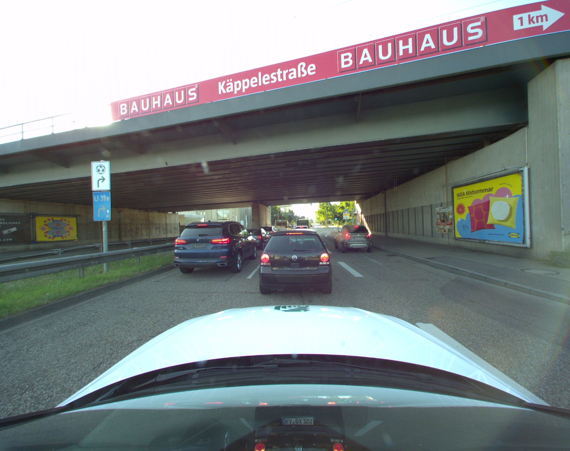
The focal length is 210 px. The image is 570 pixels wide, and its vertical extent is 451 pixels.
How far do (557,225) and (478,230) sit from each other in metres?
3.01

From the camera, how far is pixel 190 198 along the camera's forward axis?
2459 cm

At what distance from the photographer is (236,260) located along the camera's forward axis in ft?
23.4

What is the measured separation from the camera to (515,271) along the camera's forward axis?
585cm

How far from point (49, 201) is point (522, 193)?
36931mm

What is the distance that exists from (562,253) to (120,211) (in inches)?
1562

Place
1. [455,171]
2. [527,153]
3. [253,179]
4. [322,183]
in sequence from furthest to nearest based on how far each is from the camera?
[322,183] → [253,179] → [455,171] → [527,153]

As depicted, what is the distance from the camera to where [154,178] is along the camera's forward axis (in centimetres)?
1459

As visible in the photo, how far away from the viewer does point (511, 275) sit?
5608mm

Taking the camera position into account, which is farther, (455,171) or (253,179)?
(253,179)

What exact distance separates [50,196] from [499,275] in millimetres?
31542

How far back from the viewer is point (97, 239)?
2701cm

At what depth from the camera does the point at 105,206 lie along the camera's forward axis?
28.6 m

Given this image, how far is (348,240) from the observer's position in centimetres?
1140

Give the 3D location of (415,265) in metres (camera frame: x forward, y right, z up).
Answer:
(8.16, 4.86, -1.53)

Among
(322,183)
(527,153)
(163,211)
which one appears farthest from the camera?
(163,211)

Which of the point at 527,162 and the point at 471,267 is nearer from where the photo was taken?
the point at 471,267

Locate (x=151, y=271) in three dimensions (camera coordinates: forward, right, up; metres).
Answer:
(6.92, -4.47, -1.51)

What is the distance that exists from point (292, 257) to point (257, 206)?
26.7 meters

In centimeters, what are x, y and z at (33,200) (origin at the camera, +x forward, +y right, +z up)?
(2119, -2539, 233)

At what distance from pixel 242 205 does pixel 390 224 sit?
22.7m

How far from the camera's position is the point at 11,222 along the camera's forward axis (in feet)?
63.2

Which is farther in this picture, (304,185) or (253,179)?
(304,185)
